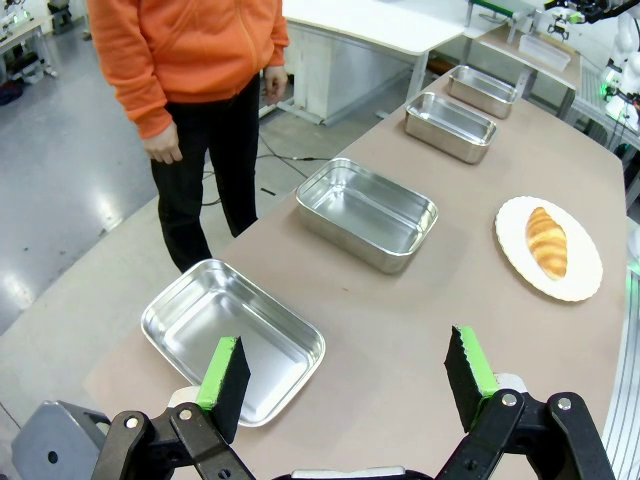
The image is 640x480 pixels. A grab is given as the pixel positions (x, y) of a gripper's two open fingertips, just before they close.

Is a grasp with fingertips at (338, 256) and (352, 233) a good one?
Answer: Yes

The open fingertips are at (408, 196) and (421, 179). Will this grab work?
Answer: No

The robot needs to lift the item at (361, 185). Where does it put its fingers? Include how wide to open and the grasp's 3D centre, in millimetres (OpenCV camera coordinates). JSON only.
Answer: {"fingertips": [[405, 239], [432, 257]], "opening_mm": 45, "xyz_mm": [138, 4, 492]}

